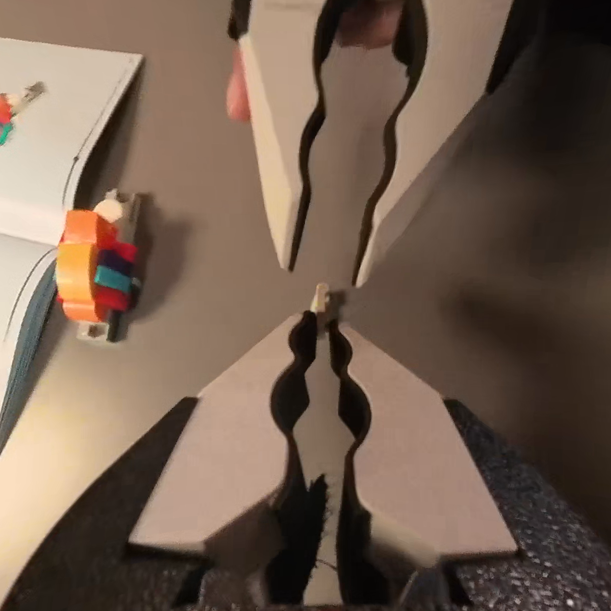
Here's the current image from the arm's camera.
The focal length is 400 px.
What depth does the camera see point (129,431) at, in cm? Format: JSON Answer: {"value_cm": 19.2}
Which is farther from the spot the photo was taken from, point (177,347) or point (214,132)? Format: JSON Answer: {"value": "point (214,132)"}
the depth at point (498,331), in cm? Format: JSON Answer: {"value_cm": 18.0}
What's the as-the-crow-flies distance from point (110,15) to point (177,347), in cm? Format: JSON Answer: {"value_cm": 21.3}
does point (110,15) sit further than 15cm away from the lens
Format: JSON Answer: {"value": true}
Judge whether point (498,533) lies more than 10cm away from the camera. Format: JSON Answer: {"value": false}
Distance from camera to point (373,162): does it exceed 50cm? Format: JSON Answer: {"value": false}
